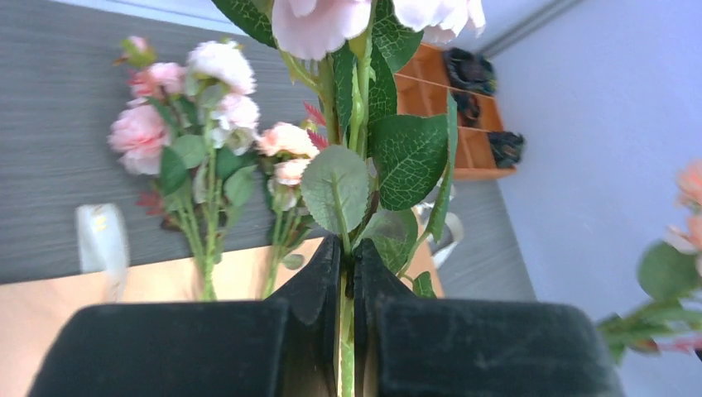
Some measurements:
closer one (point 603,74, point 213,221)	point 213,221
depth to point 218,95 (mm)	366
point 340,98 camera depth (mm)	118
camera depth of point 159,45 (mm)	411
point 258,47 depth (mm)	497
